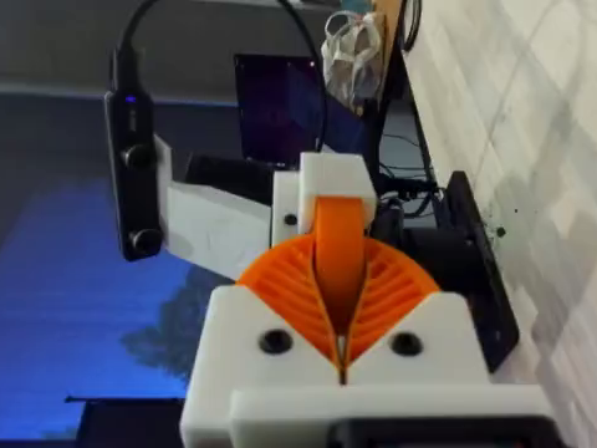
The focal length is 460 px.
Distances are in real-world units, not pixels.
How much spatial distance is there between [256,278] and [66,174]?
10.252 ft

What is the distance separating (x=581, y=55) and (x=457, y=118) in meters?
0.221

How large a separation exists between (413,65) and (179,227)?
523 mm

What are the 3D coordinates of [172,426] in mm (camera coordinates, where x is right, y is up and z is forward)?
(-469, -756, 1748)

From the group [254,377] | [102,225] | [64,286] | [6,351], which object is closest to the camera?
[254,377]

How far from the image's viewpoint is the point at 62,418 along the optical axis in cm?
216.8

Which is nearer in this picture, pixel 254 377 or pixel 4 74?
pixel 254 377

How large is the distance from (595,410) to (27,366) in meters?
2.572

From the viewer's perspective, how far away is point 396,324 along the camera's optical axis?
14.8cm

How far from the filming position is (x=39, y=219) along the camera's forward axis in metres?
2.743

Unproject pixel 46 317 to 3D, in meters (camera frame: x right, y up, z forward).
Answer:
(-1.278, -0.478, 2.420)

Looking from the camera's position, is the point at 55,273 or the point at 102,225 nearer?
the point at 55,273

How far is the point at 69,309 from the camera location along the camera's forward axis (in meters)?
2.454

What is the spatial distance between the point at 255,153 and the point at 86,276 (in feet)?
4.128

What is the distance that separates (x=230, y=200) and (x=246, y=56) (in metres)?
1.534

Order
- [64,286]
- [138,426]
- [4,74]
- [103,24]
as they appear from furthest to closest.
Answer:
[4,74]
[103,24]
[64,286]
[138,426]

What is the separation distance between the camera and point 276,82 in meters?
1.765

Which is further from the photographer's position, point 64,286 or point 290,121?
point 64,286

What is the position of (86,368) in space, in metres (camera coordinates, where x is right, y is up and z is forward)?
(-1.023, -0.703, 2.293)

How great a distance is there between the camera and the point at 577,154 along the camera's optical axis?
284 mm

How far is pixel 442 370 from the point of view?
0.424 feet

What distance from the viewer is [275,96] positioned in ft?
5.917

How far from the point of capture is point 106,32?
3030 mm
